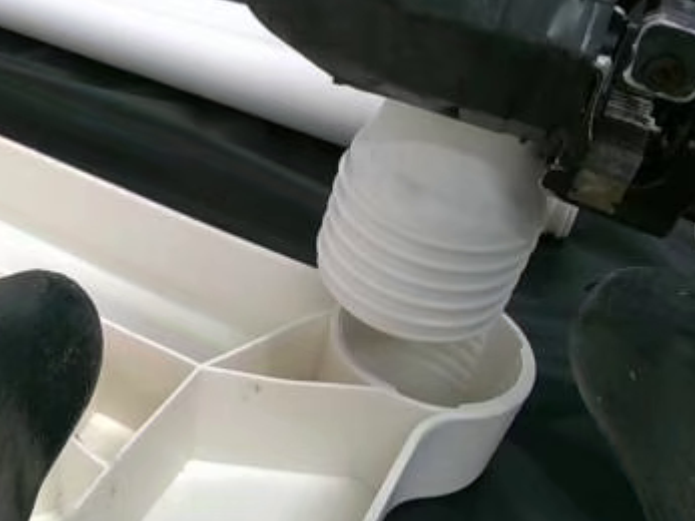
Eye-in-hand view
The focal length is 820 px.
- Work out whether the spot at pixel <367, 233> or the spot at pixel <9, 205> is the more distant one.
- The spot at pixel <9, 205>, it's more distant.
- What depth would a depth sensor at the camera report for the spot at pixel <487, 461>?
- Maybe 9.2 inches.
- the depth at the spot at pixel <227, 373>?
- Roughly 8.1 inches from the viewpoint.
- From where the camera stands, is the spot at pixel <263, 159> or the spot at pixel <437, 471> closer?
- Closer: the spot at pixel <437, 471>
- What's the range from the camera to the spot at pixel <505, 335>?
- Its depth is about 9.2 inches.
